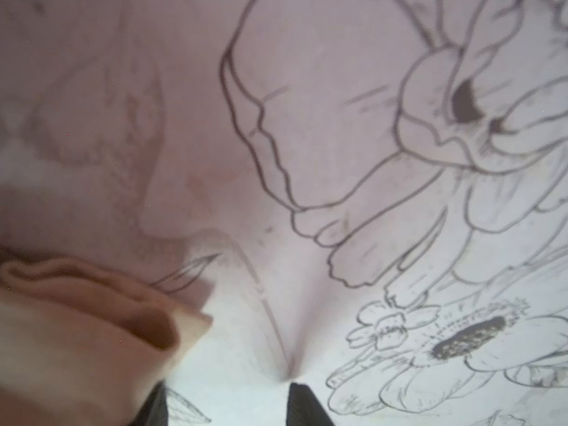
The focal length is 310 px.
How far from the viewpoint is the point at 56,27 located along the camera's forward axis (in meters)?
0.039

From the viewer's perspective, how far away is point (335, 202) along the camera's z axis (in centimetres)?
6.7

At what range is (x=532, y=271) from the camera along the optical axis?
0.096 meters

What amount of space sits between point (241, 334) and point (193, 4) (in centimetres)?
7.0

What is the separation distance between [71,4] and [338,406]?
13.0cm

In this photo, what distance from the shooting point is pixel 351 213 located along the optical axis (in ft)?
0.229

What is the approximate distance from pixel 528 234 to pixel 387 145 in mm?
48

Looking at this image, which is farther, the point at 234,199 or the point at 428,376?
the point at 428,376

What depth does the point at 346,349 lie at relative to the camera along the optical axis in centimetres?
9.8

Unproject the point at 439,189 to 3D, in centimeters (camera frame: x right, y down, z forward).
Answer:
(3.1, -0.4, 7.2)

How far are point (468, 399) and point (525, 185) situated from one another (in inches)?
3.72

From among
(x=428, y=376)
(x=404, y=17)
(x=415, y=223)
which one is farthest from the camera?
(x=428, y=376)

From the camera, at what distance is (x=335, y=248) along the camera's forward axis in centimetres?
7.4

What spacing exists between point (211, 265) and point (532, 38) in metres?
0.068

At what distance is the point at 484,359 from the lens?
0.119 metres

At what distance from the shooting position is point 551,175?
0.078 m

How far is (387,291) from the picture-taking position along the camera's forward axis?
0.087 m

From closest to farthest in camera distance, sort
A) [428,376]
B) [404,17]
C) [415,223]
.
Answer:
[404,17]
[415,223]
[428,376]

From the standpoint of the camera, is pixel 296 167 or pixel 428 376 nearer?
pixel 296 167

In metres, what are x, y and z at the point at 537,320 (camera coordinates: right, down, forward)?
(0.076, 0.032, 0.111)

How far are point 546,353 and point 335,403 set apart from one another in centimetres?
7.4

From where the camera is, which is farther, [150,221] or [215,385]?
[215,385]

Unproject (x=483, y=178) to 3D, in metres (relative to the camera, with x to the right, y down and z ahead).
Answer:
(0.040, -0.006, 0.074)
